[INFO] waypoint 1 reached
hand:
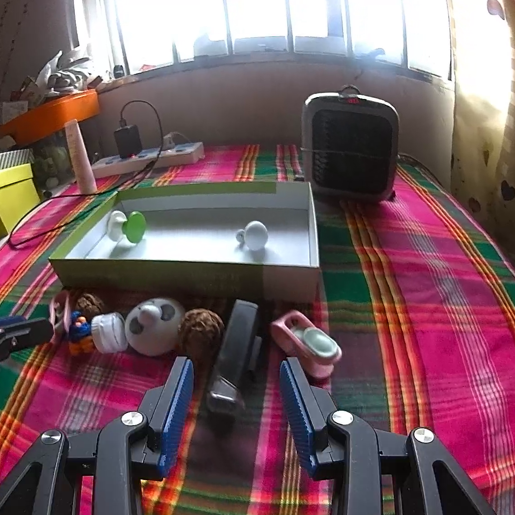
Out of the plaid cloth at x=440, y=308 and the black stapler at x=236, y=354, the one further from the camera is the plaid cloth.
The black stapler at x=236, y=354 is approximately 17 mm in width.
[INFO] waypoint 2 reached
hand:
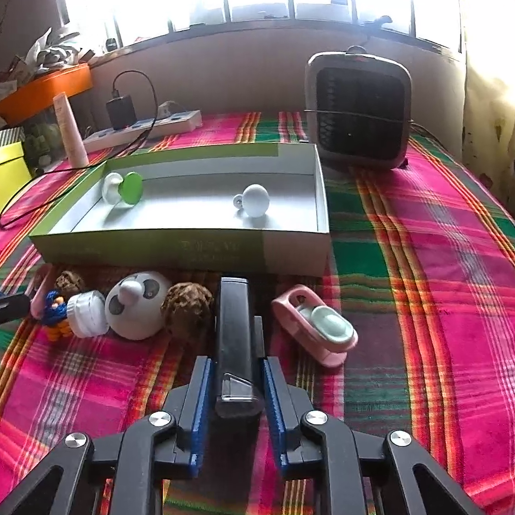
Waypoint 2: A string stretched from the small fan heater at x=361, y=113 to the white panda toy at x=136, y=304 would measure 275 mm.
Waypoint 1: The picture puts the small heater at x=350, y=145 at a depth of 263 mm.
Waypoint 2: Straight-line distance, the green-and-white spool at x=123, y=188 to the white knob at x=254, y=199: 132 mm.
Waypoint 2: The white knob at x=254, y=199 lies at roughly 203 mm from the camera.
